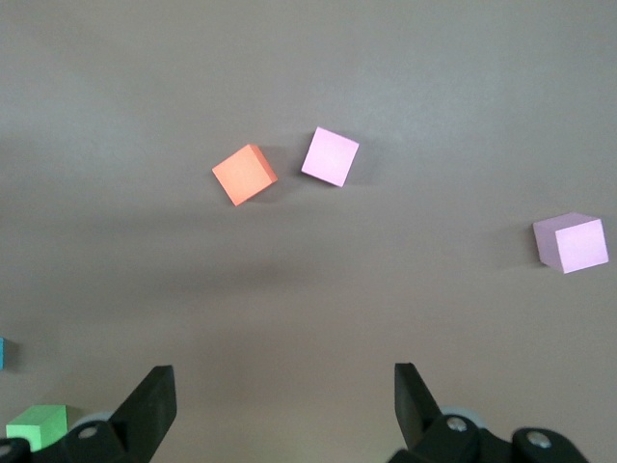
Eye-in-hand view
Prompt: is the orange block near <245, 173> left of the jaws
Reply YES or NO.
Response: YES.

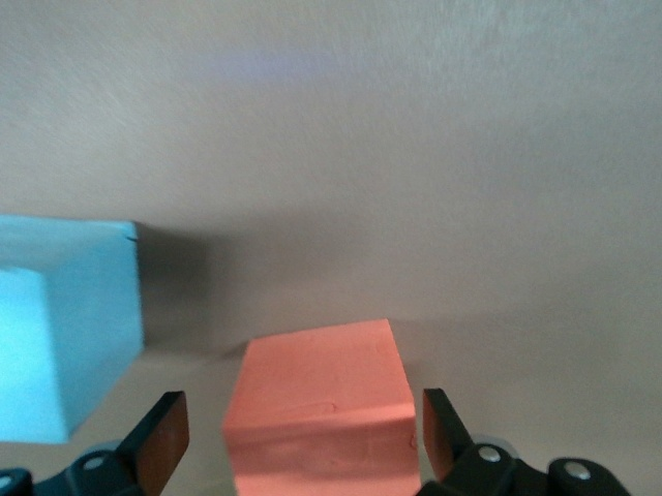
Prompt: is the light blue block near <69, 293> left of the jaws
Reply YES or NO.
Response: YES.

